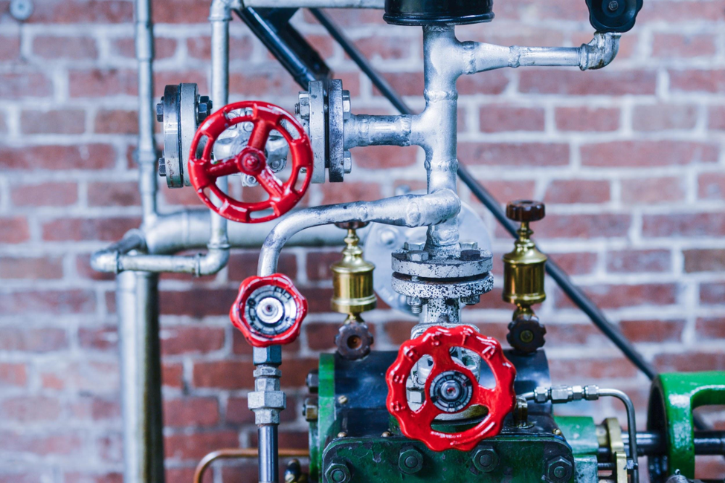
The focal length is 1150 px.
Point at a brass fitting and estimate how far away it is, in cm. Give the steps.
Position in the image: (525, 261)
Edge pixels: (523, 314), (525, 200)
Apparent size = sqrt((525 - 523)**2 + (314 - 200)**2) = 114 px
Physical size ~ 14.6 cm
Distance = focal length * physical size / apparent size = 1150 * 14.6 / 114 = 147.3 cm
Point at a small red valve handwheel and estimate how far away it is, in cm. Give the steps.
Position in the image: (450, 388)
Edge pixels: (387, 403), (515, 371)
Apparent size = sqrt((515 - 387)**2 + (403 - 371)**2) = 132 px
Physical size ~ 13.5 cm
Distance = focal length * physical size / apparent size = 1150 * 13.5 / 132 = 117.6 cm
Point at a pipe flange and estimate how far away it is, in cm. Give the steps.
Position in the image: (179, 129)
Edge pixels: (172, 187), (186, 83)
Apparent size = sqrt((186 - 172)**2 + (187 - 83)**2) = 105 px
Physical size ~ 11.5 cm
Distance = focal length * physical size / apparent size = 1150 * 11.5 / 105 = 126.0 cm
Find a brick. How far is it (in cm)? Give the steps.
Position in the image: (648, 154)
Edge pixels: (582, 155), (717, 152)
Apparent size = sqrt((717 - 582)**2 + (155 - 152)**2) = 135 px
Physical size ~ 21.9 cm
Distance = focal length * physical size / apparent size = 1150 * 21.9 / 135 = 186.6 cm
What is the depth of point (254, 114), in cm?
119.1
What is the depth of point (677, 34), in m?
1.832
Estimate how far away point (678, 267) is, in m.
1.911
